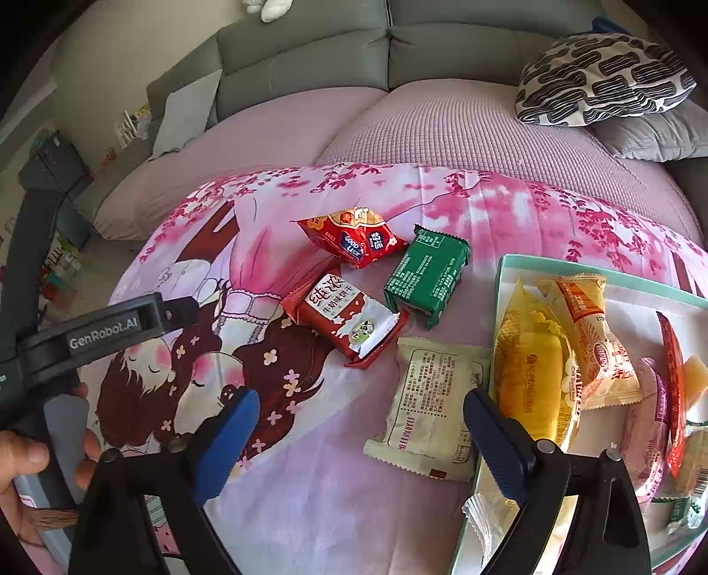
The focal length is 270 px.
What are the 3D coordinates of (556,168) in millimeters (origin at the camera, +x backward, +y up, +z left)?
(-252, 190, -261)

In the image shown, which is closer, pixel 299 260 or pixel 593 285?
pixel 593 285

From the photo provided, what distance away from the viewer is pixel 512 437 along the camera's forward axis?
6.8cm

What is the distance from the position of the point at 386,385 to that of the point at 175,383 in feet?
0.65

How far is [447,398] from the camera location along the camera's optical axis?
0.14 metres

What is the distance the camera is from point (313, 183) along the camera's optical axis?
312 millimetres

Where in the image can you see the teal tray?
(500, 283)

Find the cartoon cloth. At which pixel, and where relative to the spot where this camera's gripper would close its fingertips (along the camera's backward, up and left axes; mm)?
[310,487], offset (-19, -77, 33)

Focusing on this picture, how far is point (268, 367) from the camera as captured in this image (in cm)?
19.9

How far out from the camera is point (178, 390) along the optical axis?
0.21 metres

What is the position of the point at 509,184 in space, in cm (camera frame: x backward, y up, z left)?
(-24.2, 14.0, -16.5)

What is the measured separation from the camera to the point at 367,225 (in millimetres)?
208

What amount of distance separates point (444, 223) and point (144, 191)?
3.217 feet

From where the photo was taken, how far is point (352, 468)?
0.495 ft

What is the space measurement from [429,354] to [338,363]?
64mm

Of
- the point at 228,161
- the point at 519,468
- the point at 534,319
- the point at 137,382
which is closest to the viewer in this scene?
the point at 519,468

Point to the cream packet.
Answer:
(432,405)

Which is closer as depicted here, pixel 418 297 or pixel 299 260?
pixel 418 297

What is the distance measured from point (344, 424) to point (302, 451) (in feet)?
0.11

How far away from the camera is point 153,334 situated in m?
0.09
